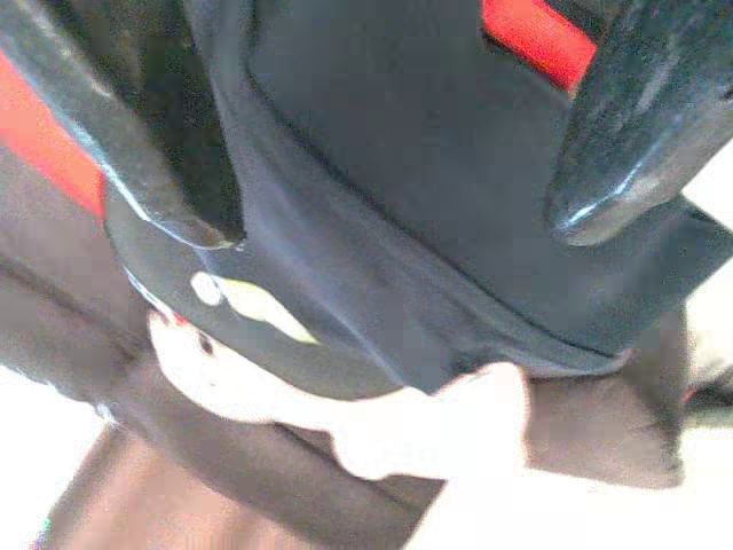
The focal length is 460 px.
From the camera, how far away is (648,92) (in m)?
0.064

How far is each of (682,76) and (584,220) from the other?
1.16 inches

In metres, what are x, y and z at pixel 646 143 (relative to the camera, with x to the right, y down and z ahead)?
(0.040, -0.020, 0.065)

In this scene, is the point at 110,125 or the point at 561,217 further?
the point at 561,217

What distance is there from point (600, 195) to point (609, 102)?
0.015 meters

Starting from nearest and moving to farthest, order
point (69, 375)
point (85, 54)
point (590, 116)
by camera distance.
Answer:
1. point (85, 54)
2. point (590, 116)
3. point (69, 375)

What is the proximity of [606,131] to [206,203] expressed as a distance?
6.8cm

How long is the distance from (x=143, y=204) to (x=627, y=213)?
8.0 centimetres

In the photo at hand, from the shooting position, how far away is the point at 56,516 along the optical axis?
107.5 cm

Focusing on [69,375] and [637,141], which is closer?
[637,141]

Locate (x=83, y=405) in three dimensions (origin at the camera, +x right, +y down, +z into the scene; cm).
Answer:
(-63.1, 27.7, 101.2)

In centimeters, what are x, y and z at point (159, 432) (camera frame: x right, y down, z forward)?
(-46.2, 34.0, 101.9)

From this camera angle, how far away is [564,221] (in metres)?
0.091

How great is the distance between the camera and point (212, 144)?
0.080m

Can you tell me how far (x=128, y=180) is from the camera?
0.067 metres

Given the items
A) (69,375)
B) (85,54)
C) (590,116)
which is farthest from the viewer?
(69,375)

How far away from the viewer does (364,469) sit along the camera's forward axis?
97.1 cm

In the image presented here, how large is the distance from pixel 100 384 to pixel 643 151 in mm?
1148

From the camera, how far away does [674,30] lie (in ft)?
0.199

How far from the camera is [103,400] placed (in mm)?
1010

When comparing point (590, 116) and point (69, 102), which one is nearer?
point (69, 102)

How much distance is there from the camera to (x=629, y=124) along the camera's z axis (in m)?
0.068

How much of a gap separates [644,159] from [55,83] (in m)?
0.079
